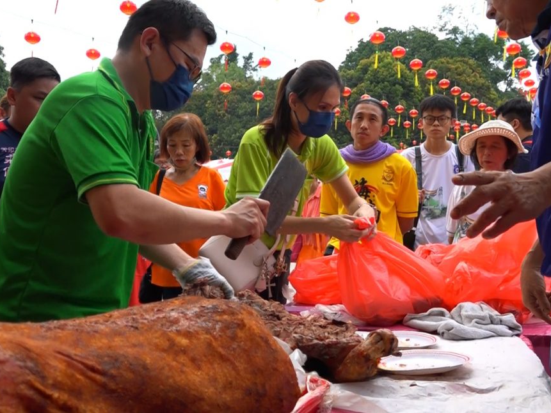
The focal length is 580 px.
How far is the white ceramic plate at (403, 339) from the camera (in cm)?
267.2
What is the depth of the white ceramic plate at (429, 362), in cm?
223.2
